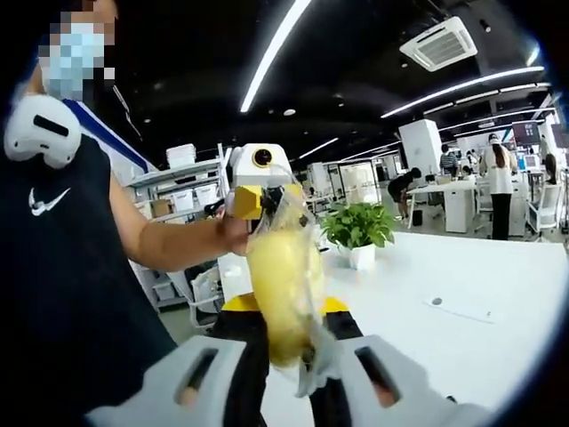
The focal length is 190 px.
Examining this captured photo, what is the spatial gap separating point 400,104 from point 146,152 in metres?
5.797

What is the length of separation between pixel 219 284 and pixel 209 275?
4.58 inches

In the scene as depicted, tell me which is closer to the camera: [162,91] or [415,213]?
[162,91]

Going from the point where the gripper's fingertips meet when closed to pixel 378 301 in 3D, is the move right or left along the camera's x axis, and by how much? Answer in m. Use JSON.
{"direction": "right", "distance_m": 0.314}

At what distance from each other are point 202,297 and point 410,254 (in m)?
1.386

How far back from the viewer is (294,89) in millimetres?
2612

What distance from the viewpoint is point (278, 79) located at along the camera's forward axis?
2.288 metres

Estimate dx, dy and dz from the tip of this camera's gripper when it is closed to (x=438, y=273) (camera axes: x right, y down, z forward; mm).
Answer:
(600, 201, 404)

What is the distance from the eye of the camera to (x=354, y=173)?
540.4cm

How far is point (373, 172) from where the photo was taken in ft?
17.044

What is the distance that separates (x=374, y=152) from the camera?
217.81 inches

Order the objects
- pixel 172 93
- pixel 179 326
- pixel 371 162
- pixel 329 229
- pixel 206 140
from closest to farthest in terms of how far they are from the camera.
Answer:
pixel 329 229
pixel 179 326
pixel 172 93
pixel 206 140
pixel 371 162

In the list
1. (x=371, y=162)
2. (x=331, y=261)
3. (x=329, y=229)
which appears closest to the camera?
(x=329, y=229)

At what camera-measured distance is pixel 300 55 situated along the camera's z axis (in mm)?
1778

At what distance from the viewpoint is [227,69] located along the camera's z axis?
183.1 cm

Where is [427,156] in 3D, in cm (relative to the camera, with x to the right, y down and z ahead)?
(397.7, -151.1, 402.5)

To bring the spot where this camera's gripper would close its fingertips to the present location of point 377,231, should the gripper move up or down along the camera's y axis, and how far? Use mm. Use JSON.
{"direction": "down", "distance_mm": 42}

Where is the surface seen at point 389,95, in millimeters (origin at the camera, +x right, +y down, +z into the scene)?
(2085, -2295, 2827)

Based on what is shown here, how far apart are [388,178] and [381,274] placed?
533.0 cm

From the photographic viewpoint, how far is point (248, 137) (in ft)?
14.273

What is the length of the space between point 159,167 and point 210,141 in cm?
165.5

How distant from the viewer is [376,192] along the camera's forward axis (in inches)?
203.24

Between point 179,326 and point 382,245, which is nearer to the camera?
point 382,245

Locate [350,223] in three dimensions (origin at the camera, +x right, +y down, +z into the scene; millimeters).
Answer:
(282, 61, 784)

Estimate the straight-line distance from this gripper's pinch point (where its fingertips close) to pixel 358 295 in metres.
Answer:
0.624

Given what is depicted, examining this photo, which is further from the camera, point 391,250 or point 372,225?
point 391,250

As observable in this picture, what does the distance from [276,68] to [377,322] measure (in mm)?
2782
